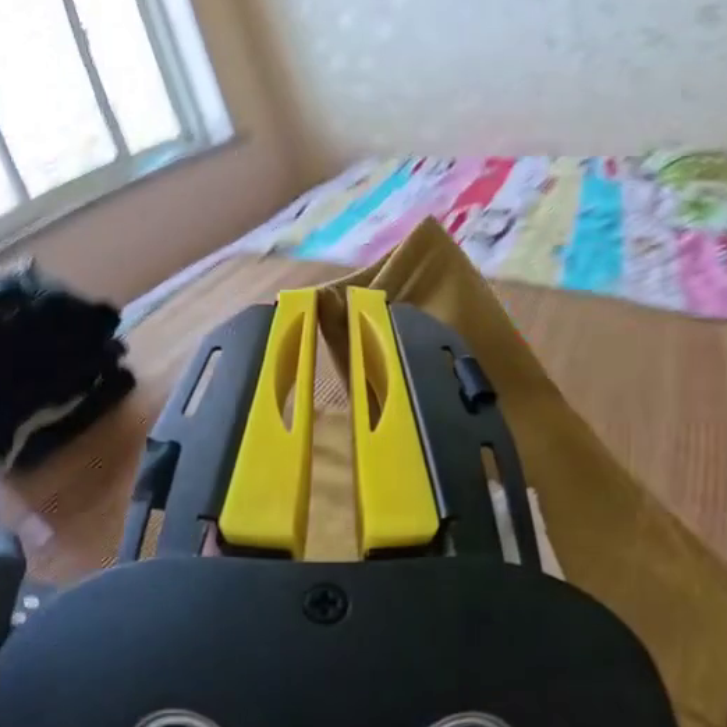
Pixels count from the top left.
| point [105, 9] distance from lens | 101.0 centimetres |
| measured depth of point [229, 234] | 154.9 centimetres |
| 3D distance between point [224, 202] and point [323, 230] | 74.7 centimetres |
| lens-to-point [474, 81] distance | 108.5 centimetres |
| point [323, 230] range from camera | 103.9 centimetres |
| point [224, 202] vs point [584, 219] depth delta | 74.9 centimetres |
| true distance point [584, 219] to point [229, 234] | 136.5 centimetres |
